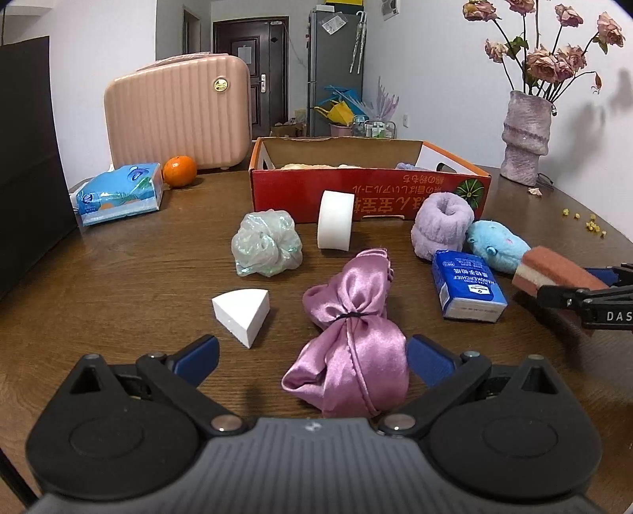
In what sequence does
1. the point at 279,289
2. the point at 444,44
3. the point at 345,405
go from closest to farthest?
1. the point at 345,405
2. the point at 279,289
3. the point at 444,44

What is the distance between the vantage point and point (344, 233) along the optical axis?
10.71 inches

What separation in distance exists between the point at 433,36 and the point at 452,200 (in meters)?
1.577

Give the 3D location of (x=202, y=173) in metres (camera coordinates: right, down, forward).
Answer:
(-0.224, -0.181, 0.542)

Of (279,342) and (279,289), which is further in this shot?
(279,289)

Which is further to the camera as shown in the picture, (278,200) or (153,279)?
(278,200)

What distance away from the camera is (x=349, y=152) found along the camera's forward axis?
524 millimetres

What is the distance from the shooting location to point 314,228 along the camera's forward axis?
13.58 inches

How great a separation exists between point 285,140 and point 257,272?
0.324m

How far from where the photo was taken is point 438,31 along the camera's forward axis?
1.118 metres

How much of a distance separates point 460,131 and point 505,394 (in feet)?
4.782

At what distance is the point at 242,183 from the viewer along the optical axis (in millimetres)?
483

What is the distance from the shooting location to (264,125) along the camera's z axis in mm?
4342

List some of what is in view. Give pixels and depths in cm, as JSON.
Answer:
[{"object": "cardboard box", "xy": [368, 193], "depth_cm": 33.9}]

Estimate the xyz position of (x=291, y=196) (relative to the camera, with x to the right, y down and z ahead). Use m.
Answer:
(-0.026, -0.077, 0.330)

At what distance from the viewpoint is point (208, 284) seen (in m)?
0.256

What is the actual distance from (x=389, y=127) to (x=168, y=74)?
1818mm

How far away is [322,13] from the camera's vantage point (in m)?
2.131
